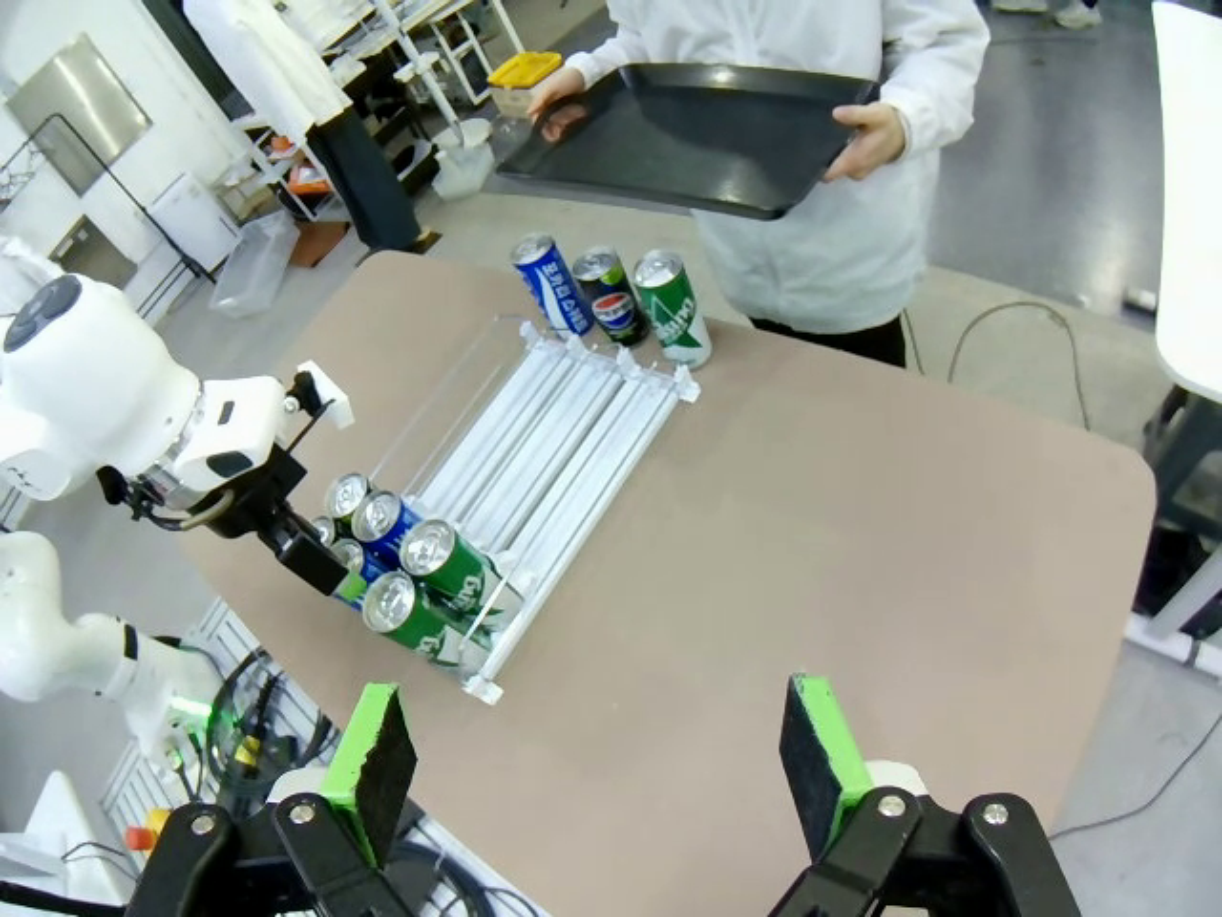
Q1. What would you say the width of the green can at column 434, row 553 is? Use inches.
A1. Just about 1.9 in.

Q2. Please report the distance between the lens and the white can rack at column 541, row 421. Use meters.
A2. Its depth is about 0.765 m.

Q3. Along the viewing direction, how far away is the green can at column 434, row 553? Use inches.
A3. Estimated at 21.4 in.

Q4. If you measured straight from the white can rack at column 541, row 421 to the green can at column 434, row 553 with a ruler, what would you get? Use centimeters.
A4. Looks like 26.1 cm.

